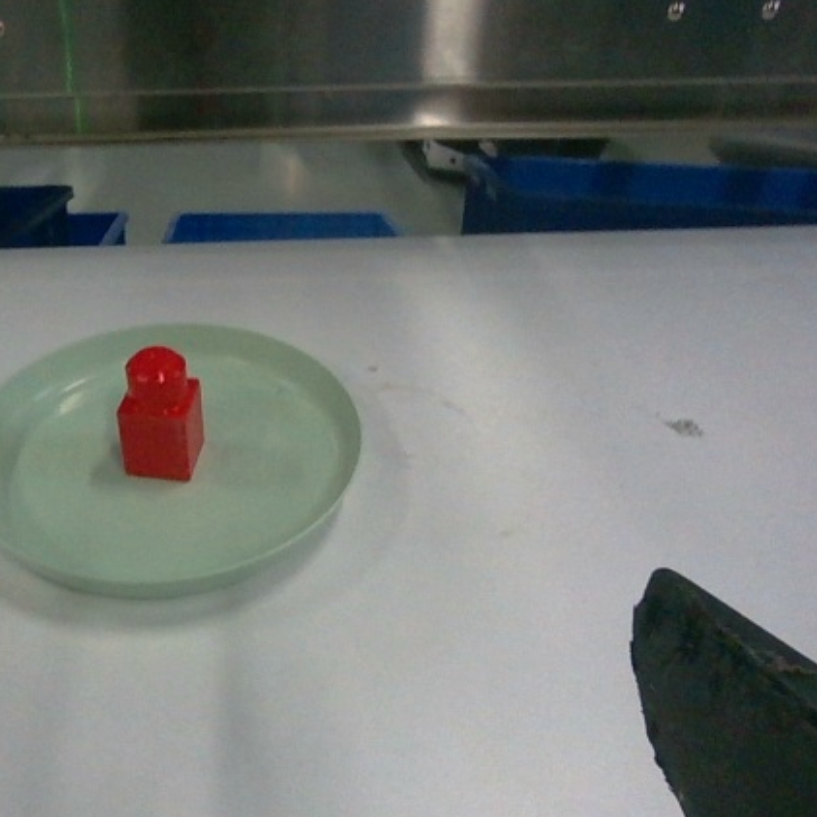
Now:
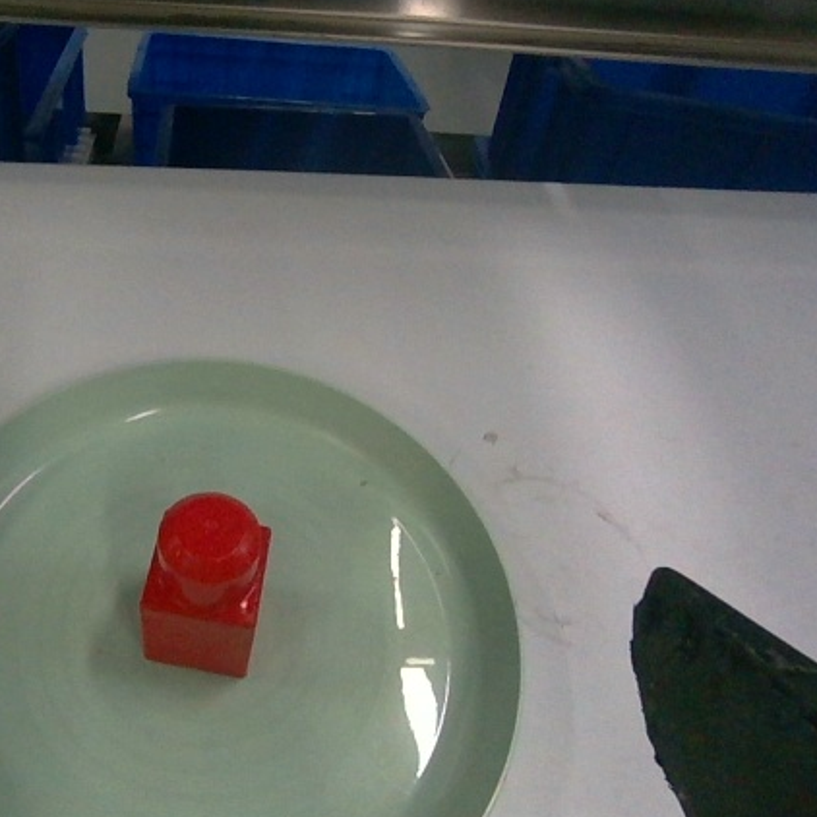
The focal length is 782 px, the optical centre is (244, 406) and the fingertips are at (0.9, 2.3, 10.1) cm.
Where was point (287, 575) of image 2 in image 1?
[222, 435]
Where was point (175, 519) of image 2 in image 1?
[135, 362]
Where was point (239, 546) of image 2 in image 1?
[173, 370]
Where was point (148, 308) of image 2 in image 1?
[145, 314]
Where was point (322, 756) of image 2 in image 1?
[232, 514]
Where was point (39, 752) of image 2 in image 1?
[58, 518]
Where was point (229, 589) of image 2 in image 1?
[169, 397]
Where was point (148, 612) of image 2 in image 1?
[121, 419]
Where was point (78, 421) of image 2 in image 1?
[91, 362]
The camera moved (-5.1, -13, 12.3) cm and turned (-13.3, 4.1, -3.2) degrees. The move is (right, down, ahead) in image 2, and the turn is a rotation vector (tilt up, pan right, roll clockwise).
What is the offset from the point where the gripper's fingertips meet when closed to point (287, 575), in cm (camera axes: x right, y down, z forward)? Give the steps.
Match in image 1: (222, 435)
Lens distortion: small
Corrected for the turn = (222, 435) rotated by (13.3, -4.1, 3.2) degrees = (168, 248)
Parallax in y = 248 - 575 = -327 px
Pixels from centre = 248 - 406 = -158 px
Depth = (focal length * move down - pixels from centre * move ahead) / parallax = (782 * (-13) - (-158) * 12.3) / (-327) = (-10166 - (-1943.4)) / (-327) = -8222.6 / (-327) = 25.1 cm
Right of the camera = (x - centre x) * depth / focal length = (287 - 244) * 25.1 / 782 = 1.4 cm
Down from the camera = (y - centre y) * depth / focal length = (575 - 406) * 25.1 / 782 = 5.4 cm
Offset = (right, down, depth) - fingertips = (1.4, 5.4, 25.1) - (0.9, 2.3, 10.1) = (0.5, 3.1, 15.0) cm
Between the fingers? no
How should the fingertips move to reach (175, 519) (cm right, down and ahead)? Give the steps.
Match in image 1: (135, 362)
Lens distortion: small
Corrected for the turn = (135, 362) rotated by (13.3, -4.1, 3.2) degrees = (79, 164)
Parallax in y = 164 - 519 = -355 px
Pixels from centre = 164 - 406 = -242 px
Depth = (focal length * move down - pixels from centre * move ahead) / parallax = (782 * (-13) - (-242) * 12.3) / (-355) = (-10166 - (-2976.6)) / (-355) = -7189.4 / (-355) = 20.3 cm
Right of the camera = (x - centre x) * depth / focal length = (175 - 244) * 20.3 / 782 = -1.8 cm
Down from the camera = (y - centre y) * depth / focal length = (519 - 406) * 20.3 / 782 = 2.9 cm
Offset = (right, down, depth) - fingertips = (-1.8, 2.9, 20.3) - (0.9, 2.3, 10.1) = (-2.7, 0.6, 10.2) cm
Between the fingers? no
